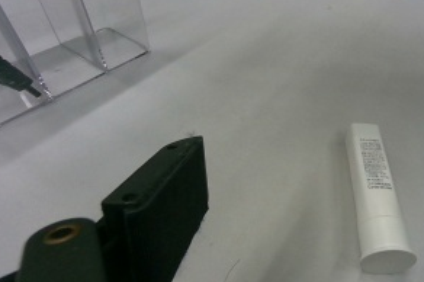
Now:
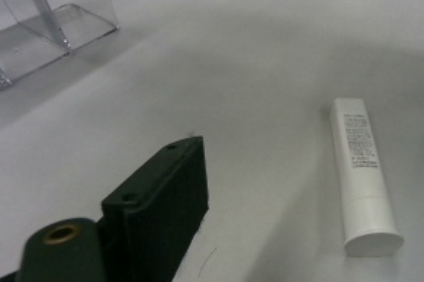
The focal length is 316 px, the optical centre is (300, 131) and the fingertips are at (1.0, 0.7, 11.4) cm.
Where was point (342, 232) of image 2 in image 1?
[357, 248]
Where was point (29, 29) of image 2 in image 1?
[70, 50]
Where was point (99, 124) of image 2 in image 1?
[131, 139]
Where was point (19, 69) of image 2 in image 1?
[61, 86]
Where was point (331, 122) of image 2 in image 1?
[347, 147]
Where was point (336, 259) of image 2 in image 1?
[351, 274]
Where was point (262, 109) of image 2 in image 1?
[281, 131]
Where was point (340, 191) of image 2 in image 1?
[356, 210]
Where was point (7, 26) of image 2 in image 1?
[51, 47]
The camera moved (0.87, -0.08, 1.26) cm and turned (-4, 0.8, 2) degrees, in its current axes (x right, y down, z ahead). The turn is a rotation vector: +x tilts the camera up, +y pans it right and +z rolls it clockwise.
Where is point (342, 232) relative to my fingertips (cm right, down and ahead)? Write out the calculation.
Same point in image 1: (357, 248)
Lens distortion: small
Corrected for the turn = (357, 248) rotated by (4, -0.8, -2) degrees = (355, 221)
Parallax in x = 355 - 342 = 13 px
Pixels from centre = 355 - 300 = 55 px
Depth = (focal length × move right - pixels from centre × move ahead) / parallax = (316 × 0.87 - 55 × 1.26) / 13 = (274.92 - 69.3) / 13 = 205.62 / 13 = 15.8 cm
Right of the camera = (x - centre x) × depth / focal length = (342 - 300) × 15.8 / 316 = 2.1 cm
Down from the camera = (y - centre y) × depth / focal length = (232 - 131) × 15.8 / 316 = 5.1 cm
Offset = (right, down, depth) - fingertips = (2.1, 5.1, 15.8) - (1.0, 0.7, 11.4) = (1.1, 4.4, 4.4) cm
Would closing now pinch that exact spot? no
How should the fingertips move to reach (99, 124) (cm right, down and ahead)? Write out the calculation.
Same point in image 1: (131, 139)
Lens distortion: small
Corrected for the turn = (131, 139) rotated by (4, -0.8, -2) degrees = (125, 123)
Parallax in x = 125 - 99 = 26 px
Pixels from centre = 125 - 300 = -175 px
Depth = (focal length × move right - pixels from centre × move ahead) / parallax = (316 × 0.87 - (-175) × 1.26) / 26 = (274.92 - (-220.5)) / 26 = 495.42 / 26 = 19.1 cm
Right of the camera = (x - centre x) × depth / focal length = (99 - 300) × 19.1 / 316 = -12.1 cm
Down from the camera = (y - centre y) × depth / focal length = (124 - 131) × 19.1 / 316 = -0.4 cm
Offset = (right, down, depth) - fingertips = (-12.1, -0.4, 19.1) - (1.0, 0.7, 11.4) = (-13.1, -1.1, 7.7) cm
Would closing now pinch that exact spot? no
